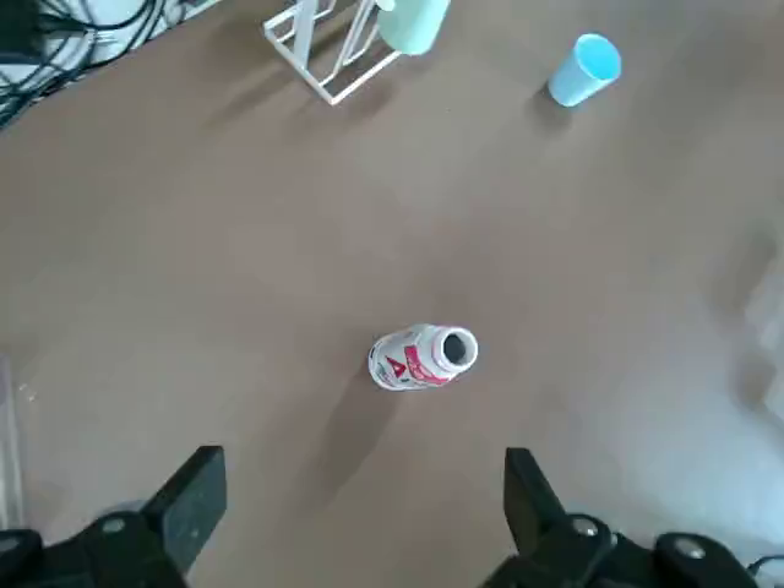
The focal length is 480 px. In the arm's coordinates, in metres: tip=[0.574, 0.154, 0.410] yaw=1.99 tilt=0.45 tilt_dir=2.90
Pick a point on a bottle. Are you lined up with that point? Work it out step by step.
Bottle: pixel (423, 358)
Where the gripper would land: (289, 422)
Offset right in the image ~ 0.104 m
Offset up in the image ~ 0.060 m
Image right, in the arm's axes = (cos(yaw), sin(yaw)) = (cos(1.99), sin(1.99)) = (-0.407, 0.913)
Image up, in the arm's axes = (-sin(yaw), cos(yaw)) = (-0.913, -0.407)
Move = offset right * image right + offset up * image up = 0.104 * (-0.407, 0.913) + 0.060 * (-0.913, -0.407) = (-0.097, 0.071) m
New position = tip + move = (0.574, 0.154) + (-0.097, 0.071) = (0.477, 0.225) m
Distance to move = sqrt((-0.097)**2 + 0.071**2) = 0.120 m
Lined up (within 0.02 m)? 0.120 >= 0.02, so no
